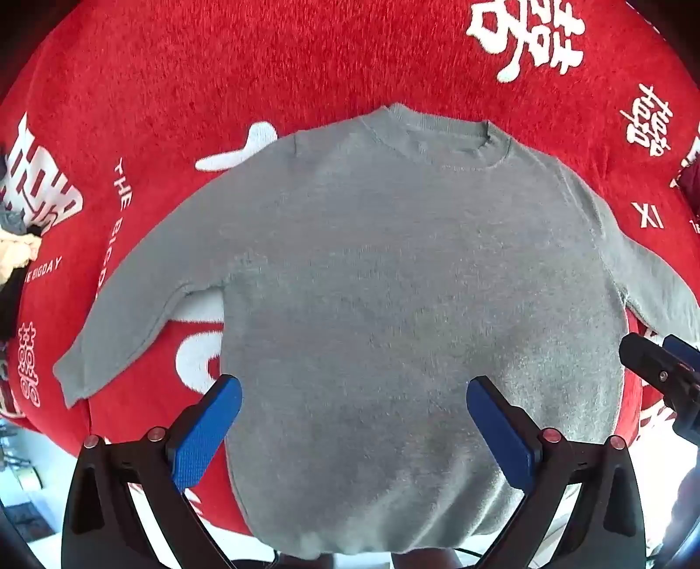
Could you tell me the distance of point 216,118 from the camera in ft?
0.889

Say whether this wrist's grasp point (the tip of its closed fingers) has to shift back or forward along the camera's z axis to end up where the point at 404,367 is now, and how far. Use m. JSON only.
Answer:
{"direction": "forward", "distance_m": 0.067}

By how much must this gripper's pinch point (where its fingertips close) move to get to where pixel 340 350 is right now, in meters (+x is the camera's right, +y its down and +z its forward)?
(-0.006, 0.007, 0.075)

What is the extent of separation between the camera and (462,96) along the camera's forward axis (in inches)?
9.71

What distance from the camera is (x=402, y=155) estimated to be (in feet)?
0.850

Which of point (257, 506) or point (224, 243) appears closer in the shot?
point (257, 506)

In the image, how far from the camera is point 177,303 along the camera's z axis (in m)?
0.235

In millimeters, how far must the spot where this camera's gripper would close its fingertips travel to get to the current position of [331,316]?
87

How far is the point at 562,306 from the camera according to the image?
0.645 feet

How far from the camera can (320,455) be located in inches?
7.22

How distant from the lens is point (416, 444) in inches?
7.03

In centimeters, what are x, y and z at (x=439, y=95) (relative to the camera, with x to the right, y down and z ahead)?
(11.0, -24.4, 25.2)

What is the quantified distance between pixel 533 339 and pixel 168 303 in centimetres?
34.4

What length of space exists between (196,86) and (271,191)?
0.201 m

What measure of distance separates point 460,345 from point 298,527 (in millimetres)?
206

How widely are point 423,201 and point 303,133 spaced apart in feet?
0.558

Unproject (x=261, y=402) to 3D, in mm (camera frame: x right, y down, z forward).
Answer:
(-70, 85, 200)

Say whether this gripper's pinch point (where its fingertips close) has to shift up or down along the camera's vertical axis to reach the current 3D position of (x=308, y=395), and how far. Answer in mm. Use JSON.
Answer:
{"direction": "down", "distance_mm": 41}

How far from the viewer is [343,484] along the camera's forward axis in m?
0.174

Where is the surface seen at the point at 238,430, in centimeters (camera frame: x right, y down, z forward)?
(-9.3, 11.3, 19.5)

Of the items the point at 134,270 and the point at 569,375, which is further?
the point at 134,270

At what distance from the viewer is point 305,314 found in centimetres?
21.6

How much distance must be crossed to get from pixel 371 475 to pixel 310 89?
0.393 meters

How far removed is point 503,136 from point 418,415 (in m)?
0.334
